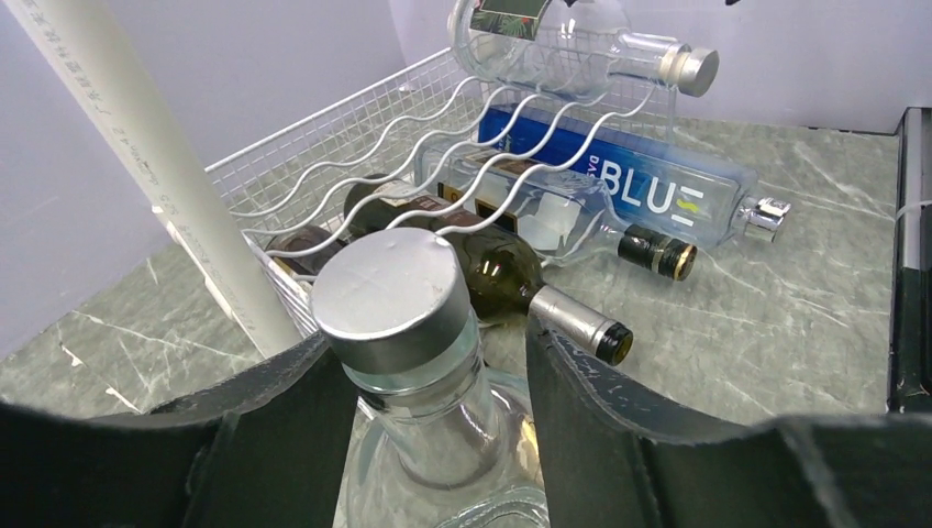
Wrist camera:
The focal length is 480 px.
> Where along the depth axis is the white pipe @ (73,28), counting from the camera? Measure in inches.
The depth is 6.6 in.
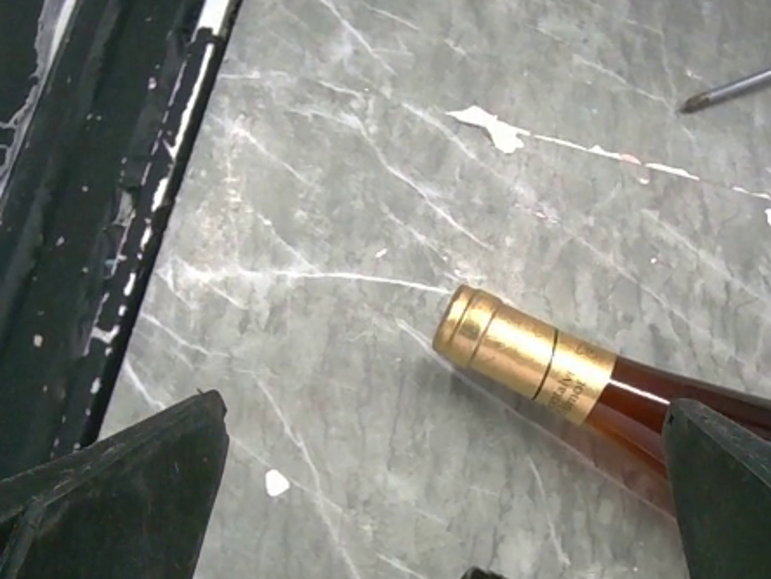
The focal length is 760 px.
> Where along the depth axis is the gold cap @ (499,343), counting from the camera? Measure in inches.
The depth is 10.6 in.
